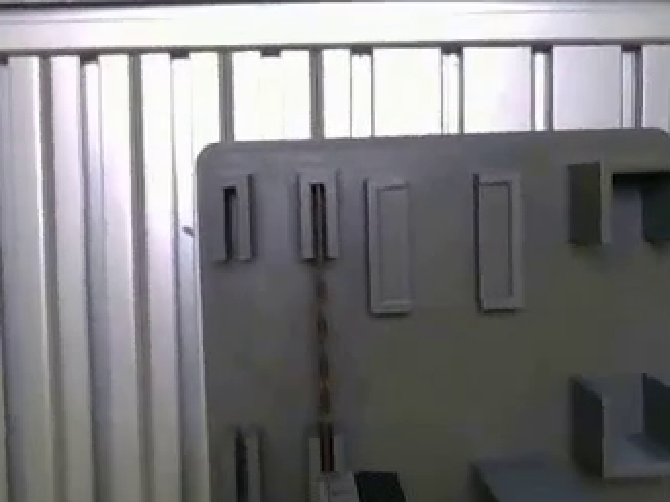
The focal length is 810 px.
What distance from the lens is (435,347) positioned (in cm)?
35.7

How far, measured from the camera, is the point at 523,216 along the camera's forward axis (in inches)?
13.99

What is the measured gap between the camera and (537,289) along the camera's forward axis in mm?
358

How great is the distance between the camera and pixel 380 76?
0.36m

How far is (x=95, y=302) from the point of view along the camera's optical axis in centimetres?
35.7

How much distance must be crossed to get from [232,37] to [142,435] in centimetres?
18.2

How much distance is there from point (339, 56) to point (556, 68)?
0.10m

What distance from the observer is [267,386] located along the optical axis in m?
0.35

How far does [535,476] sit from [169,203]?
19.4 centimetres

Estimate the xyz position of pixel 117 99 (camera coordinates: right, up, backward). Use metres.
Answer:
(-0.096, 0.067, -0.351)

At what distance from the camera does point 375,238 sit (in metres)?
0.35

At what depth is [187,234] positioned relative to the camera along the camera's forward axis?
357 mm

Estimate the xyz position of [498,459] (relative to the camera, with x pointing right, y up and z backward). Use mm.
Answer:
(72, -92, -362)

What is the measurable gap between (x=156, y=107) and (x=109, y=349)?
11.0 centimetres

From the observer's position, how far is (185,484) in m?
0.36

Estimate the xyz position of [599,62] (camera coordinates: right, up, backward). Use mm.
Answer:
(115, 83, -361)

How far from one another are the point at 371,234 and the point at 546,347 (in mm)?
92

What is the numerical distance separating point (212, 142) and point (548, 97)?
0.15 m
